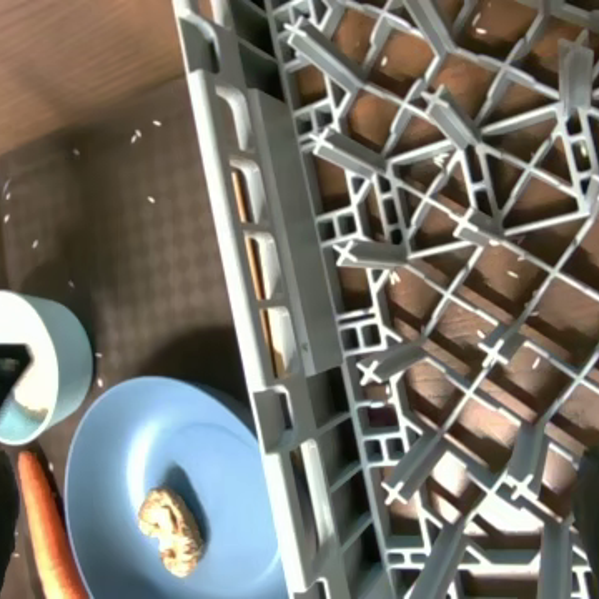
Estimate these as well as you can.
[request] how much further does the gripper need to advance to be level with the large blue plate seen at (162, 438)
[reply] 0.243 m
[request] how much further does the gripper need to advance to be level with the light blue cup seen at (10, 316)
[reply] 0.303 m
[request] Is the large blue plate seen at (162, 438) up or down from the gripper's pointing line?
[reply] Down
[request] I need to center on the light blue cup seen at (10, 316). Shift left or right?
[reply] Left
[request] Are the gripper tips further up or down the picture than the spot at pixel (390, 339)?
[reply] Down
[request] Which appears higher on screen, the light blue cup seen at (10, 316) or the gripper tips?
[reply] The light blue cup seen at (10, 316)
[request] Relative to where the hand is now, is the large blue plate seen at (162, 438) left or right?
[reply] Left
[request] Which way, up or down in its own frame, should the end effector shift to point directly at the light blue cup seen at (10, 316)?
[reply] Down
